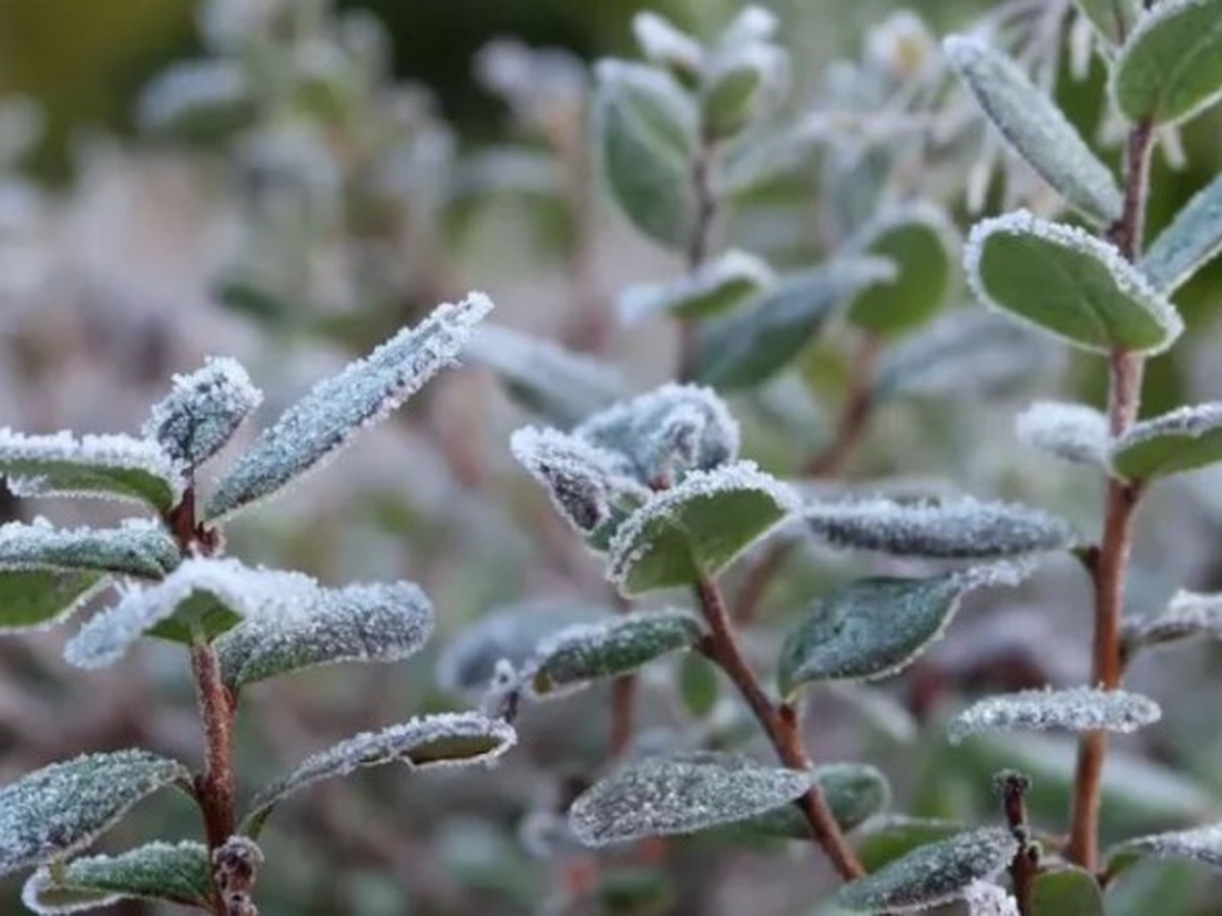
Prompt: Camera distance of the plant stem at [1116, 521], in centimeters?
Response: 21.9 centimeters.

